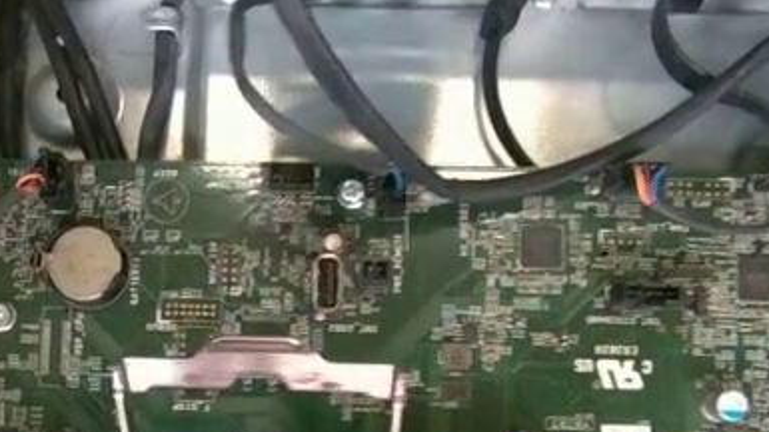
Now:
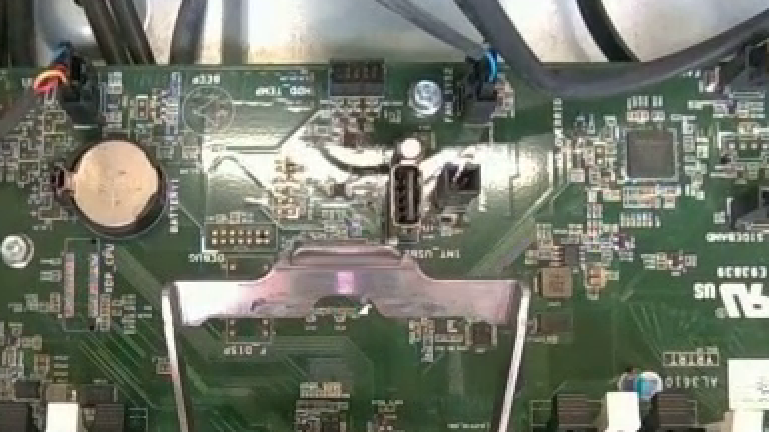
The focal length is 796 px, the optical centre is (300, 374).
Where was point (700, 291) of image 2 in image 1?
[579, 365]
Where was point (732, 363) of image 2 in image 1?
[604, 427]
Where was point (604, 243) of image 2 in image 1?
[499, 322]
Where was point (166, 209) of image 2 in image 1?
[128, 284]
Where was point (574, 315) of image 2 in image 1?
[471, 383]
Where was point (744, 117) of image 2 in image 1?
[622, 216]
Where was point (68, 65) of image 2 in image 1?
[46, 167]
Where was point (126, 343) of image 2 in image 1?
[92, 398]
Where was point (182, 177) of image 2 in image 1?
[143, 257]
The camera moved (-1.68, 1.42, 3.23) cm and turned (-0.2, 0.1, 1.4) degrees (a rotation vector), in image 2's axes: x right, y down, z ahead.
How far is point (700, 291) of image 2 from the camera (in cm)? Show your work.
In image 1: (579, 365)
Lens distortion: small
Corrected for the turn = (579, 365) rotated by (0.2, -0.1, -1.4) degrees = (577, 355)
Parallax in x = 577 - 700 = -123 px
Pixels from centre = 577 - 300 = 277 px
Depth = (focal length × move right - pixels from centre × move ahead) / parallax = (796 × (-1.68) - 277 × 3.23) / (-123) = (-1337.28 - 894.71) / (-123) = -2231.99 / (-123) = 18.1 cm
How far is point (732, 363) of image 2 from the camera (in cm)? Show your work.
In image 1: (604, 427)
Lens distortion: small
Corrected for the turn = (604, 427) rotated by (0.2, -0.1, -1.4) degrees = (604, 417)
Parallax in x = 604 - 732 = -128 px
Pixels from centre = 604 - 300 = 304 px
Depth = (focal length × move right - pixels from centre × move ahead) / parallax = (796 × (-1.68) - 304 × 3.23) / (-128) = (-1337.28 - 981.92) / (-128) = -2319.2 / (-128) = 18.1 cm
